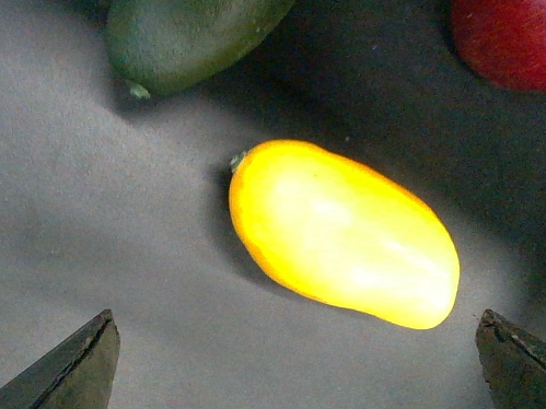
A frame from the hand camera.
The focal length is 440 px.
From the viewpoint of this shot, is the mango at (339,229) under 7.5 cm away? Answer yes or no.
No
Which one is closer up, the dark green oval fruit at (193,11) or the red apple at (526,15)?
The dark green oval fruit
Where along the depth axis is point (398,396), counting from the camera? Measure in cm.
23.3 cm
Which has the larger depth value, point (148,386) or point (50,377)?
Point (148,386)
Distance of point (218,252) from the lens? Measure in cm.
19.1 cm
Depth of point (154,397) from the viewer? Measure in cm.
18.5 cm
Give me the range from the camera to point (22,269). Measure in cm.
16.4 cm
